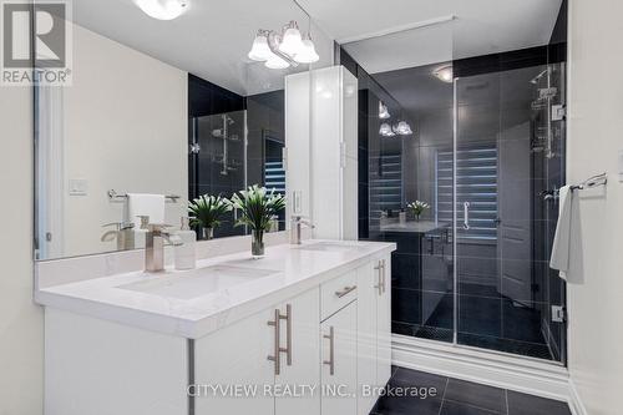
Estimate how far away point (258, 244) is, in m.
1.775
